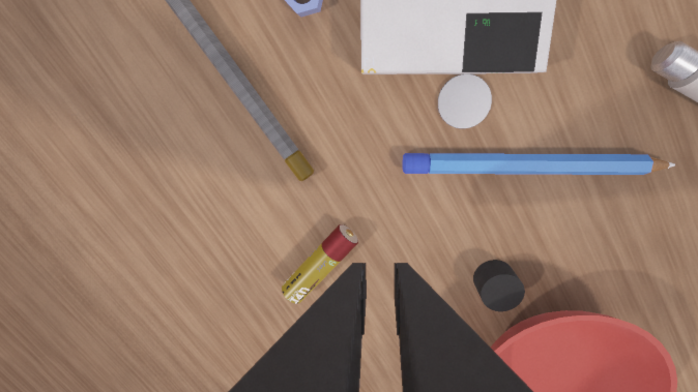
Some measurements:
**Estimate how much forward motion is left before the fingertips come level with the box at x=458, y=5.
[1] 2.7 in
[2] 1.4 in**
2

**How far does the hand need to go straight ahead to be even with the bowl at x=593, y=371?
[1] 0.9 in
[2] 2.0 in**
2

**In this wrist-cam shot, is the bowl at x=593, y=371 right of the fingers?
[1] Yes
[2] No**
1

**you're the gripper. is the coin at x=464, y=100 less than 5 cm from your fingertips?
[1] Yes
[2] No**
2

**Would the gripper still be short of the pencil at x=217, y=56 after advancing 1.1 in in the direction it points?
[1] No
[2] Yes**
2

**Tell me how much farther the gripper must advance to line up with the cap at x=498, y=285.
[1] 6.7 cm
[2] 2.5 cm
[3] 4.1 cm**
3

